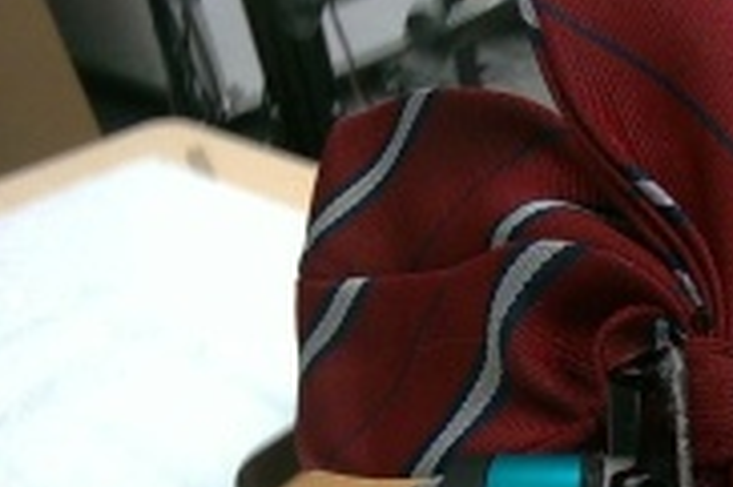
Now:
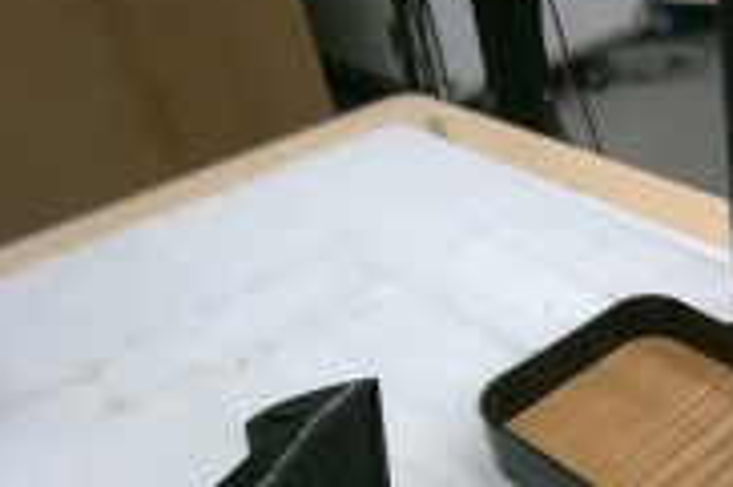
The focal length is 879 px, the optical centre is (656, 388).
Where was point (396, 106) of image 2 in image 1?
[152, 134]
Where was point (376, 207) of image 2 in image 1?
[125, 255]
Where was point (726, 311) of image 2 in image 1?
hidden
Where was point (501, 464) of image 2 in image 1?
out of view
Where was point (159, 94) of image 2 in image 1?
out of view
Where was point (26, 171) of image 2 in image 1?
out of view
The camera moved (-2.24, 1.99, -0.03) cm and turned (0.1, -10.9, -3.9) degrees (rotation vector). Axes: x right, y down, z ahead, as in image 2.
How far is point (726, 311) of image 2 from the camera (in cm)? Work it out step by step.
Same point in image 1: hidden, so can't triangulate
Depth ~ 40.8 cm
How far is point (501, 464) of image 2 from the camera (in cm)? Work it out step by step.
Same point in image 1: out of view, so can't triangulate
Depth ~ 32.8 cm
